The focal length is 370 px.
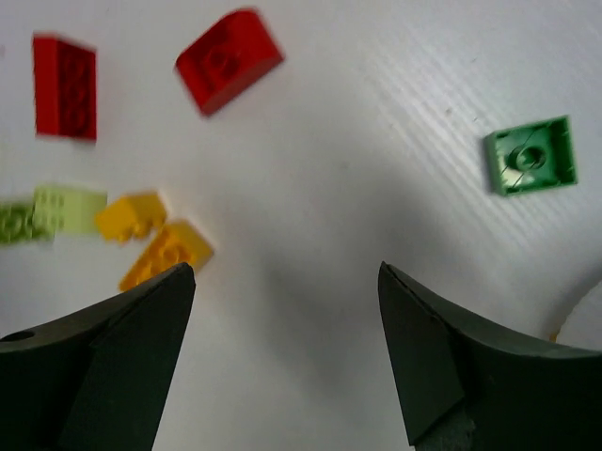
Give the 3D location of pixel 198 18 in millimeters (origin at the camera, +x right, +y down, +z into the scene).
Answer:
(-64, -133, 227)

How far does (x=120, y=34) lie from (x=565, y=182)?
0.913ft

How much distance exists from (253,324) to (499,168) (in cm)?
17.7

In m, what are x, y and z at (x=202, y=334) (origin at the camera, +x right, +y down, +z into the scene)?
(-0.071, 0.075, 0.266)

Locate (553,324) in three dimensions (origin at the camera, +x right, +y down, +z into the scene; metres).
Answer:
(0.137, 0.051, 0.198)

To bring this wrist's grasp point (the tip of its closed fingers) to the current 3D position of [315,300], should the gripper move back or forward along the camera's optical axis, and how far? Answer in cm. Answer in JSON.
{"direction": "forward", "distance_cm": 8.7}

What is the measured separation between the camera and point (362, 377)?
23.6 centimetres

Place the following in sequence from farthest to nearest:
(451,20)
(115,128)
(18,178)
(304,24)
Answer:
(18,178), (115,128), (304,24), (451,20)

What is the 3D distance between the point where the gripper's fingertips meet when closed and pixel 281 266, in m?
0.090

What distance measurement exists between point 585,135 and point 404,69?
9.5 cm

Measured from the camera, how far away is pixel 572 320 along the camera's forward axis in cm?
17.0

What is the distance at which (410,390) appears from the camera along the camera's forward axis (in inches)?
4.24

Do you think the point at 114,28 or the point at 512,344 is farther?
the point at 114,28

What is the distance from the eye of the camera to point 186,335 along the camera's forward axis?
0.271 m

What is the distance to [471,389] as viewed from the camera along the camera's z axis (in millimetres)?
70

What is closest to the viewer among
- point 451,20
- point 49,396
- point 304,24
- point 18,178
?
point 49,396

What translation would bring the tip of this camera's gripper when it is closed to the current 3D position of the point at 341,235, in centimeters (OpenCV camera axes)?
(3.1, -1.4, 7.5)

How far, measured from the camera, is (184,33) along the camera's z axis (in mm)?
232

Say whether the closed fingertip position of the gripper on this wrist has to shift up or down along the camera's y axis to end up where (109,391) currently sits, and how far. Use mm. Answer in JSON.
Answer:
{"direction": "down", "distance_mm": 21}

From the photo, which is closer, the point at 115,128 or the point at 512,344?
the point at 512,344

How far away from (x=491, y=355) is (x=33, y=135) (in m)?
0.339

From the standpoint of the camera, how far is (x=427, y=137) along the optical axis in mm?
201

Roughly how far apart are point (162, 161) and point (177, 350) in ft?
0.523

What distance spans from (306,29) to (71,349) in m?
0.202

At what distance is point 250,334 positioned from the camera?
0.255 metres

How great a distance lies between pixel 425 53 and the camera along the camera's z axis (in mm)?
194

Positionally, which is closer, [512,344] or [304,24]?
[512,344]
